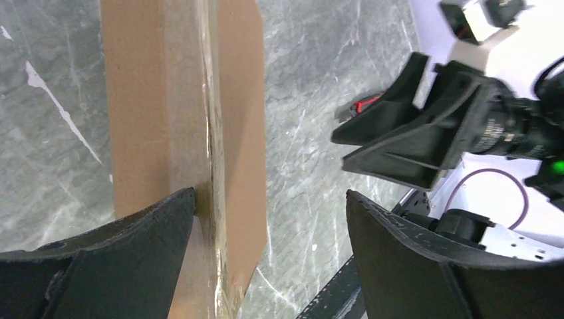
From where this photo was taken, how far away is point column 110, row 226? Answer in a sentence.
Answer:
It's 0.093 m away.
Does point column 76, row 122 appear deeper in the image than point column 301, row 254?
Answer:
no
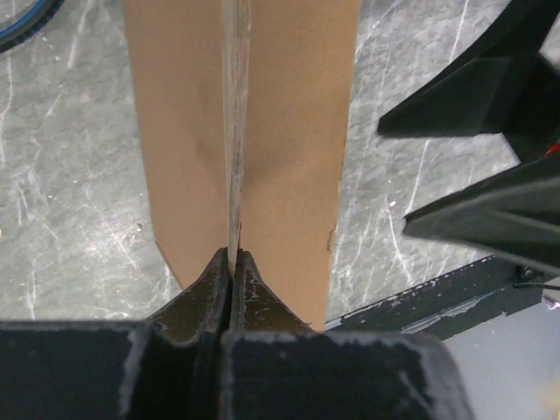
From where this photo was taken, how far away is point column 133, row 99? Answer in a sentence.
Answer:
It's 0.323 m away.
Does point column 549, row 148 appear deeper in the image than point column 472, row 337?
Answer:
no
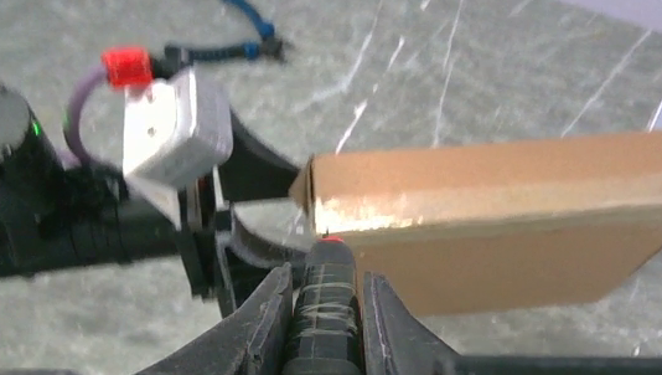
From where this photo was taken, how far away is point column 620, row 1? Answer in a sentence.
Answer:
It's 0.674 m away.
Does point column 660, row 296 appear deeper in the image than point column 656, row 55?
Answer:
no
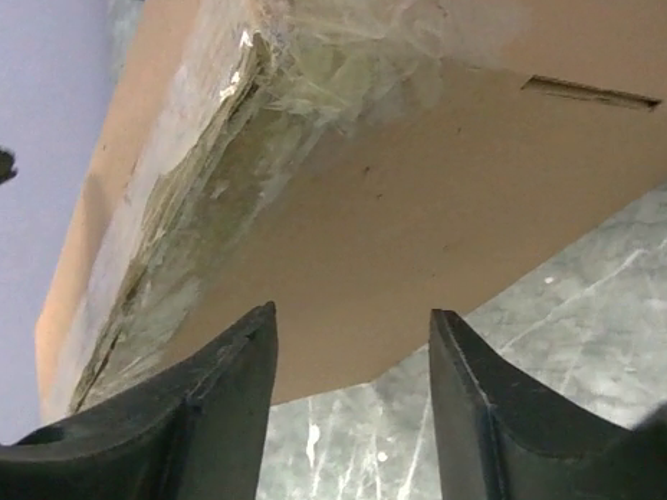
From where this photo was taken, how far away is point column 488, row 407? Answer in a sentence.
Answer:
It's 0.083 m away.
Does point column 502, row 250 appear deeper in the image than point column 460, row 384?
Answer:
yes
